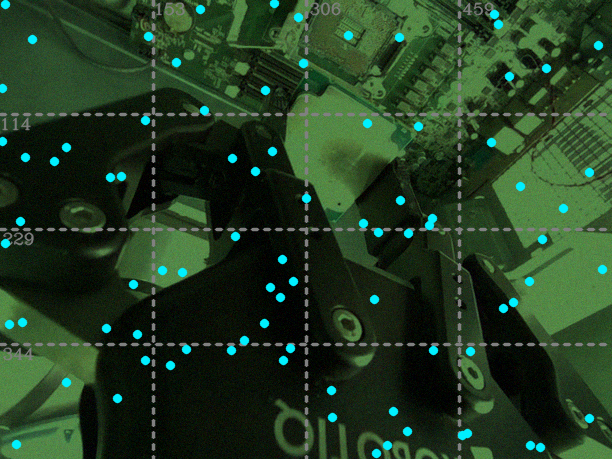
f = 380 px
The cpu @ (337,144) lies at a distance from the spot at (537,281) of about 19.5 cm.
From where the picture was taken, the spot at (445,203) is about 35.8 cm away.
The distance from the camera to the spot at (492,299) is 11.3 cm.
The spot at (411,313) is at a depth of 9.2 cm.
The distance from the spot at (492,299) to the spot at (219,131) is 9.7 cm.
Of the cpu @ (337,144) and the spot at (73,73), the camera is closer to the cpu @ (337,144).
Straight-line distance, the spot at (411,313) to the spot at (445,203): 29.0 cm.
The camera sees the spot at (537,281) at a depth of 25.7 cm.
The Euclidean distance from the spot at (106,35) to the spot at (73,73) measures 6.3 cm.
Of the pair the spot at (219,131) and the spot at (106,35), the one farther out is the spot at (106,35).
